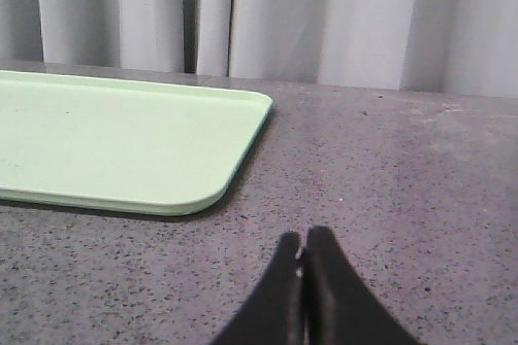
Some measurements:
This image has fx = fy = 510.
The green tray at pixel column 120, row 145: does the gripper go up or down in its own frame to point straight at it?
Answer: Down.
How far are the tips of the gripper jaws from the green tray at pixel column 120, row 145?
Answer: About 35.5 cm.
